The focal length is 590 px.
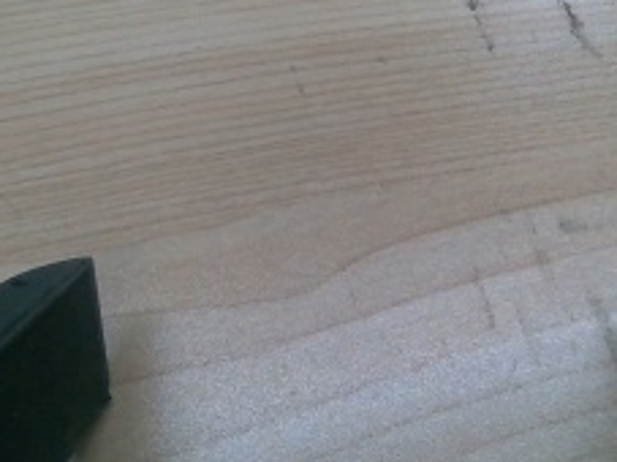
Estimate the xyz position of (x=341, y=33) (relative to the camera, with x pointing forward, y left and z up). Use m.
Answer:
(0.132, -0.007, 0.044)

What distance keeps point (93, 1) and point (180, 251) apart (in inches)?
2.77

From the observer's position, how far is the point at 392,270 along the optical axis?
0.345ft

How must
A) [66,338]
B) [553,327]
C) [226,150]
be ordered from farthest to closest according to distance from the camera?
[226,150] > [553,327] > [66,338]

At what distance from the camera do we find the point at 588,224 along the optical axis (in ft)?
0.353

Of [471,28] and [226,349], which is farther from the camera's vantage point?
[471,28]

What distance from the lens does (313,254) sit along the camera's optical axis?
10.7 cm

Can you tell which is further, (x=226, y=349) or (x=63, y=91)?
(x=63, y=91)

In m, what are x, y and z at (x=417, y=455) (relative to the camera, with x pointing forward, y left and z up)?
(0.090, -0.017, -0.035)

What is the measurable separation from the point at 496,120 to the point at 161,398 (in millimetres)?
83

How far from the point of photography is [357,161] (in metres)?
0.116

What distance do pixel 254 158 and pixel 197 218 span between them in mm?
17

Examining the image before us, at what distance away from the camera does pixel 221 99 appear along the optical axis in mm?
125

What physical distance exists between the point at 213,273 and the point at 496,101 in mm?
67

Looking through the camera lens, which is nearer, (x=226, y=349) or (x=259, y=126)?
(x=226, y=349)

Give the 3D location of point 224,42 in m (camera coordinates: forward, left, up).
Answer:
(0.132, 0.019, 0.042)

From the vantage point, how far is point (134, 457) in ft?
0.303

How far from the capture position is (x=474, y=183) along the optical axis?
0.113 metres

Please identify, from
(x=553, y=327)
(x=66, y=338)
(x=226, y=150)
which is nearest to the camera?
(x=66, y=338)

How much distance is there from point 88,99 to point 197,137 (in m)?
0.026

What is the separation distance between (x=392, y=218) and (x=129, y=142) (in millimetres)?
55

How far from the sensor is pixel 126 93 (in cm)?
12.7

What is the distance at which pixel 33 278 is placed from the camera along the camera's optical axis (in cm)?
7.9
